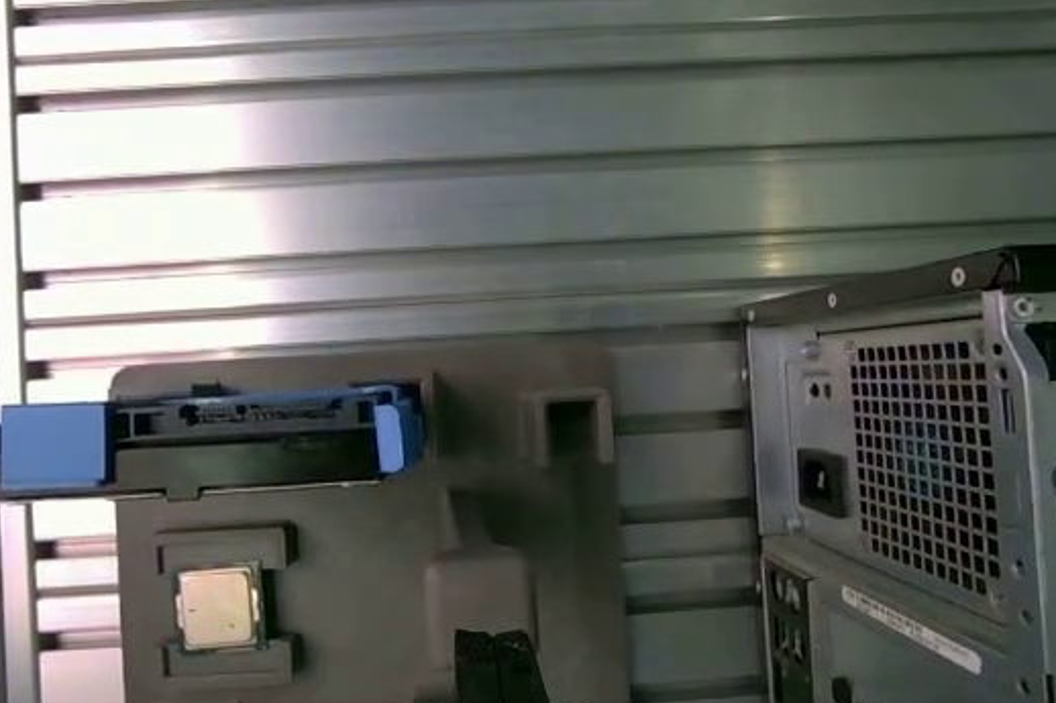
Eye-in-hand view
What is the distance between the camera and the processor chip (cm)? about 33.1 cm
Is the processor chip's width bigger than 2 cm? yes
